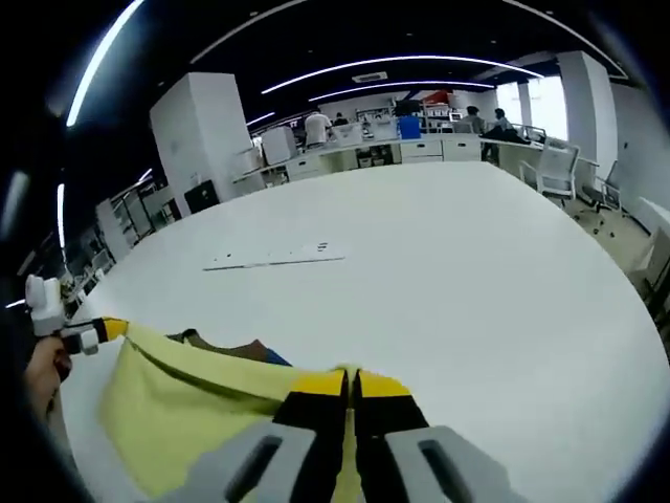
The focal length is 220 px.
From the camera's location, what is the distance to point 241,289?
11.28 inches

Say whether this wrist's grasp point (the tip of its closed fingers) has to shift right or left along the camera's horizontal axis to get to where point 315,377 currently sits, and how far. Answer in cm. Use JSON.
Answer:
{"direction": "left", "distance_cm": 2.6}

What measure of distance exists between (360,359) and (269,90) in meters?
5.723

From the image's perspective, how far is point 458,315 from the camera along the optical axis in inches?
6.98

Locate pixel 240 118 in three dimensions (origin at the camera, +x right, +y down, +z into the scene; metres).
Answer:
(-1.569, -2.207, 2.434)

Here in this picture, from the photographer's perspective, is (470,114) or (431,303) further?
(470,114)

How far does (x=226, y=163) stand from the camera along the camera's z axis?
90.67 inches

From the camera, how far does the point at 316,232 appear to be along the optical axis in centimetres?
38.5

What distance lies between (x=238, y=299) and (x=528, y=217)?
0.484 metres

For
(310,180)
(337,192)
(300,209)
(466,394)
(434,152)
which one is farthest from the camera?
(434,152)

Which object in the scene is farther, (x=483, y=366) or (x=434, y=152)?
(x=434, y=152)

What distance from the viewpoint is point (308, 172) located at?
2.055m

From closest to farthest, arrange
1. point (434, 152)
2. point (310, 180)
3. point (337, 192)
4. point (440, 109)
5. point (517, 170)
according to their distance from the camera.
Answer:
point (337, 192) → point (310, 180) → point (434, 152) → point (517, 170) → point (440, 109)

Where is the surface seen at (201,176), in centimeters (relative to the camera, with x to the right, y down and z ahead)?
(-179.3, -113.3, 212.9)

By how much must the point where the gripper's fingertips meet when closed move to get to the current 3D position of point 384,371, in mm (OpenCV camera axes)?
(18, 23, 25)

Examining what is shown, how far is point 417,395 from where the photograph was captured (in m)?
0.130

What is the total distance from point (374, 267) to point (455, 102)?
6.519 m

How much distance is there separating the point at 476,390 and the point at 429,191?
43.6 cm

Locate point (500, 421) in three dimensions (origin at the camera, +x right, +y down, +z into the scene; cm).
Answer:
(10.3, 10.2, 9.2)

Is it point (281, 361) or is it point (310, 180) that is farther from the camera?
point (310, 180)

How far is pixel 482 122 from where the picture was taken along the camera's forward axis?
2.842 m

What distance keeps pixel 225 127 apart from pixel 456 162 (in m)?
2.948

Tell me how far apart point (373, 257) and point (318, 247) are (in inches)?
3.69

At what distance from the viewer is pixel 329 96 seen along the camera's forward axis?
5211 mm

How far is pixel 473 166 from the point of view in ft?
1.989

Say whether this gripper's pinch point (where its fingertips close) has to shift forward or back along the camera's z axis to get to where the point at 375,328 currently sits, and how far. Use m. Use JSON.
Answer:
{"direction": "forward", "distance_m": 0.062}

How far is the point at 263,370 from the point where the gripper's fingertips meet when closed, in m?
0.068
